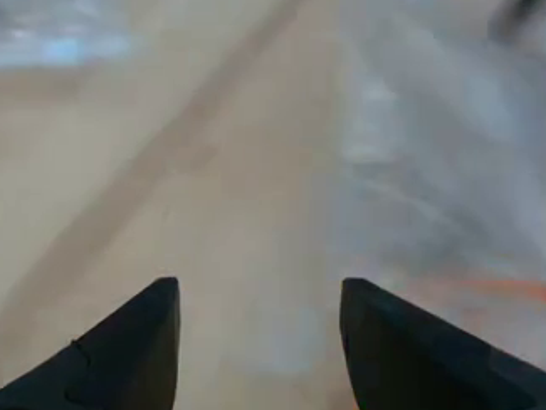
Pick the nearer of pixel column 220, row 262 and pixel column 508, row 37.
pixel column 220, row 262
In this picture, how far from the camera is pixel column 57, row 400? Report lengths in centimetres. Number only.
5.6
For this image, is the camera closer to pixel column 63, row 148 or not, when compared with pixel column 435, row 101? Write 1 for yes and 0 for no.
1
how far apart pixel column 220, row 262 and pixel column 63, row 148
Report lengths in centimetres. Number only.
7.4
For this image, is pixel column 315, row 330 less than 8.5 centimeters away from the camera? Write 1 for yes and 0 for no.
0
